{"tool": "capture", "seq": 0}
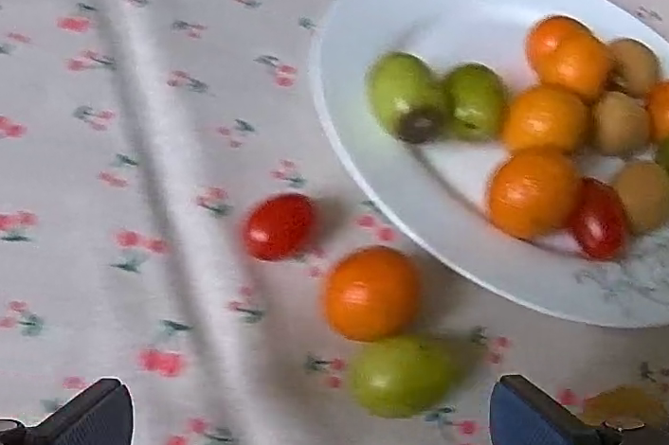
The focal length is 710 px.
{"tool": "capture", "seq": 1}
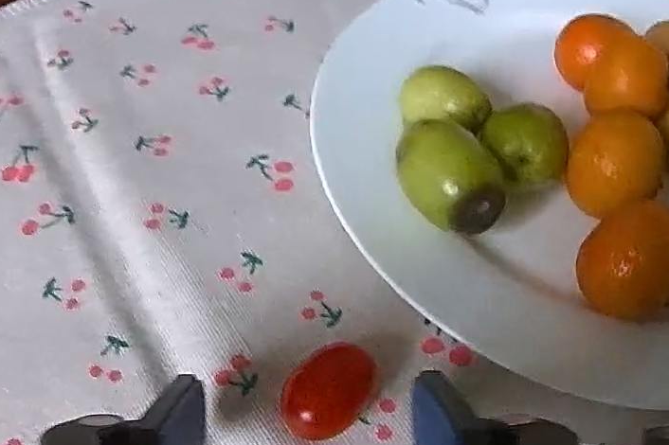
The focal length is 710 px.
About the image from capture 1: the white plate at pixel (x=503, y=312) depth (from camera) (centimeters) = 17.9
